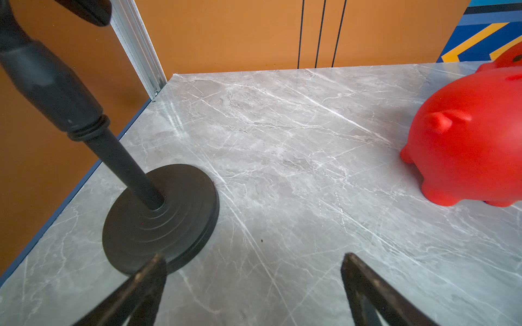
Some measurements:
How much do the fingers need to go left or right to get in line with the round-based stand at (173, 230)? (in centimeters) 7.5 centimeters left, approximately.
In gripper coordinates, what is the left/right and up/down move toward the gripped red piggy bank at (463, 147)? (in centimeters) Shift 15.9 centimeters right and 3.3 centimeters up.
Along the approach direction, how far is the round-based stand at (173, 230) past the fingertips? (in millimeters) Something like 59 millimeters.
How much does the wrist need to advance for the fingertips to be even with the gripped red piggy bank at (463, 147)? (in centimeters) Approximately 6.6 centimeters.
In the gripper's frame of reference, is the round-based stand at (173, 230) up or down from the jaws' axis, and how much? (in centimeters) It's 4.0 centimeters down in the gripper's frame.
